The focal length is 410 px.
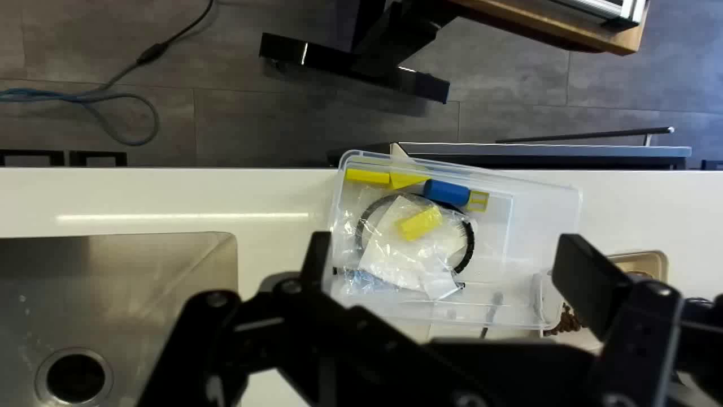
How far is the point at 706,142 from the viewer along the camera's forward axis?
70.83 inches

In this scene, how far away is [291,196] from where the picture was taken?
1.910 feet

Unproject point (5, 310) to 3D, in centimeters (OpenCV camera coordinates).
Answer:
(-45.4, 13.4, 52.5)

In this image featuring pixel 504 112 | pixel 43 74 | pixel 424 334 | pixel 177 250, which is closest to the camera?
pixel 177 250

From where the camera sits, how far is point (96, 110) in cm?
131.1

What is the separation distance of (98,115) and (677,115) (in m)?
2.210

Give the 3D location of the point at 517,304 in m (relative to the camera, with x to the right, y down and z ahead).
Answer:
(0.247, 0.161, 0.670)

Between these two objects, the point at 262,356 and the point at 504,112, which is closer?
the point at 262,356

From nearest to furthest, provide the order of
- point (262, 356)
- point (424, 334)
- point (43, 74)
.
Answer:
point (262, 356), point (424, 334), point (43, 74)

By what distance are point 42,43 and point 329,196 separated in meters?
1.241

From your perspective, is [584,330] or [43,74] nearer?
[584,330]

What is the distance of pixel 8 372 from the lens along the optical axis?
533 mm

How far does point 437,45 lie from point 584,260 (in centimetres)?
151.0

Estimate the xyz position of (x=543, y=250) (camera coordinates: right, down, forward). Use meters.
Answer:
(0.289, 0.073, 0.669)

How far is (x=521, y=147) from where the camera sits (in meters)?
0.717

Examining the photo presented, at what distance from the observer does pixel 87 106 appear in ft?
4.281

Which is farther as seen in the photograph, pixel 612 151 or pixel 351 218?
pixel 612 151

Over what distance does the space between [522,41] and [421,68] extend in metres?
0.415

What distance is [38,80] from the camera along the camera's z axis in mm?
1270

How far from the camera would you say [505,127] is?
159.8 centimetres

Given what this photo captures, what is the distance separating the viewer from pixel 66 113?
1295mm

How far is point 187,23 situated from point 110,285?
1.073m

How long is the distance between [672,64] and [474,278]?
5.555 ft
